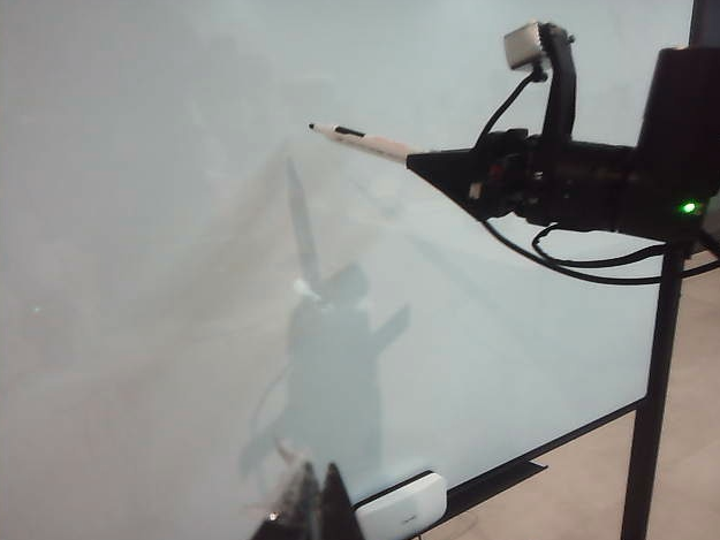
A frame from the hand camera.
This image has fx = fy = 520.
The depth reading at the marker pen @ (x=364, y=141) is forty-four centimetres.
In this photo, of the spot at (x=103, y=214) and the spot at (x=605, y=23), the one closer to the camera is the spot at (x=103, y=214).
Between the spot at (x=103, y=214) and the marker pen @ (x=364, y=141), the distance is twenty-two centimetres.
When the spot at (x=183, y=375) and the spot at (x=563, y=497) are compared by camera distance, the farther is the spot at (x=563, y=497).
